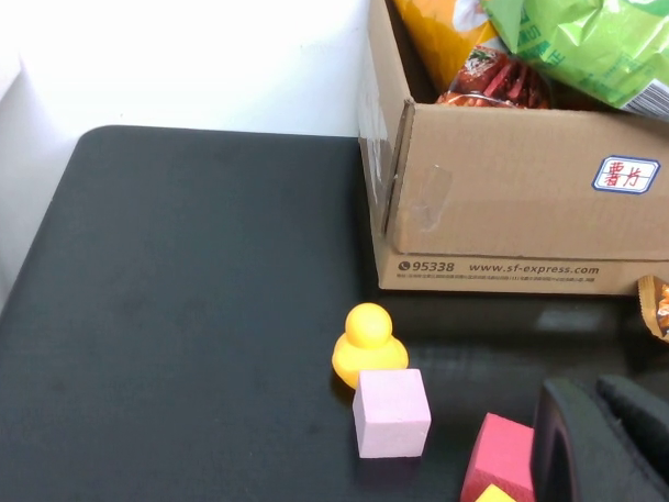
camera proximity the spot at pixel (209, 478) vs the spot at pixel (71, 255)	the spot at pixel (209, 478)
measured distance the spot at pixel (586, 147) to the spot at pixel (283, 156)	28.7 centimetres
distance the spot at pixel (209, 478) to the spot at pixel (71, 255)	21.3 centimetres
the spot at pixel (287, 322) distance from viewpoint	45.2 centimetres
